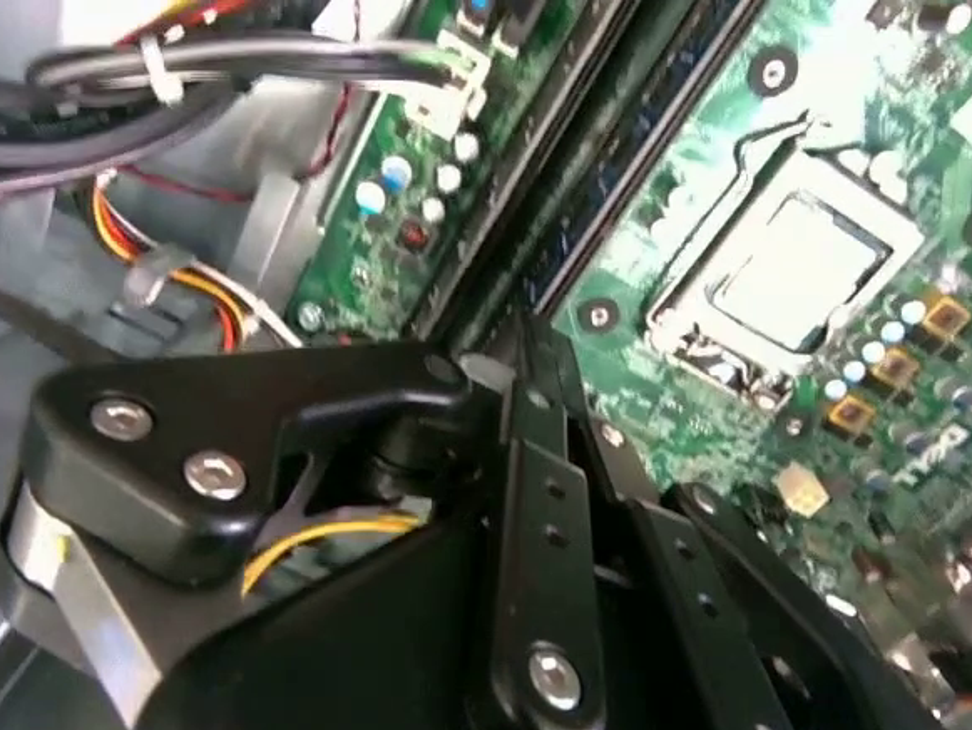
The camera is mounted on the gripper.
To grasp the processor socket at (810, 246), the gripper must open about 0.056 m.
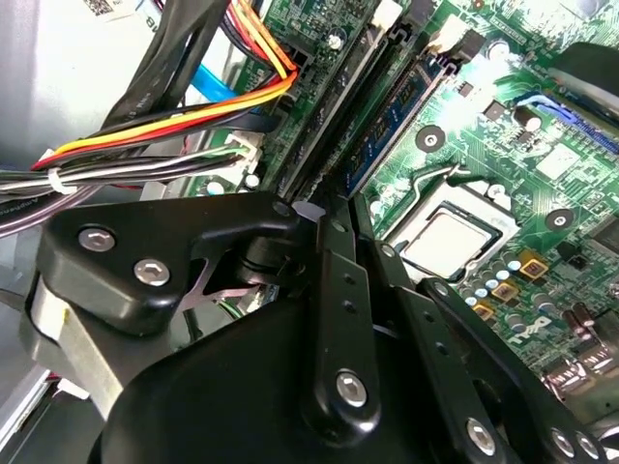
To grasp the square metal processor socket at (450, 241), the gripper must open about 0.032 m.
